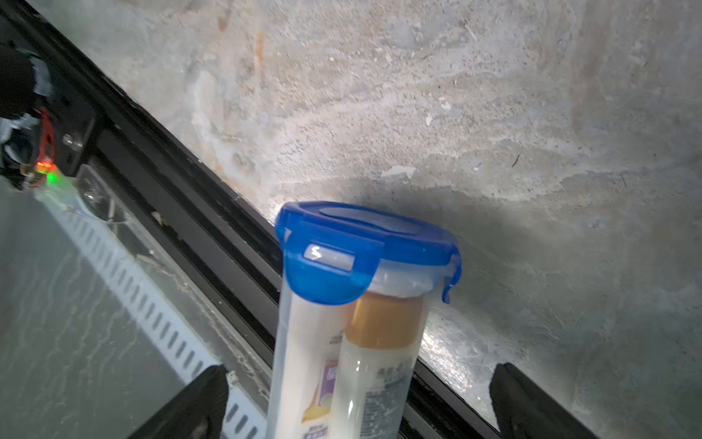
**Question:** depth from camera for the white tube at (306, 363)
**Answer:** 11.4 cm

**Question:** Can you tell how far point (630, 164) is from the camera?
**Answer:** 15.0 cm

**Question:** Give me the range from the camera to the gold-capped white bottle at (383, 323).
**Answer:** 10.9 cm

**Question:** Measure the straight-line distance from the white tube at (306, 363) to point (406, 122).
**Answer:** 14.5 cm

